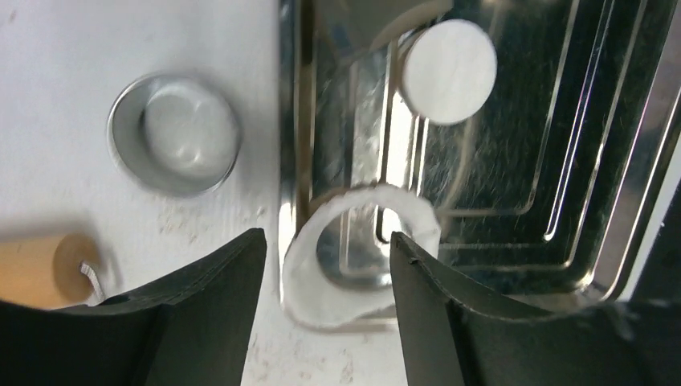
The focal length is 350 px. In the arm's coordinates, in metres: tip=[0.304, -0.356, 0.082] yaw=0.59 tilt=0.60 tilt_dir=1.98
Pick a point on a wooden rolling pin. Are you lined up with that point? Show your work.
Wooden rolling pin: at (43, 281)
Where the gripper would land if it went straight down: (317, 191)
Gap right in the picture: about -0.143 m
Gap up in the picture: about -0.033 m
Picture right, in the arm's axes = (cos(yaw), sin(yaw)) = (cos(0.59), sin(0.59)) = (0.831, 0.556)
Picture up, in the arm's axes = (-sin(yaw), cos(yaw)) = (-0.556, 0.831)
Move = gap right * picture right + gap up * picture up = -0.143 * (0.831, 0.556) + (-0.033) * (-0.556, 0.831) = (-0.100, -0.107) m
Goal = tip + move = (0.304, -0.356) + (-0.100, -0.107) = (0.204, -0.463) m
Distance to move = sqrt((-0.100)^2 + (-0.107)^2) = 0.146 m
Lined up (within 0.02 m)? 0.146 >= 0.02, so no
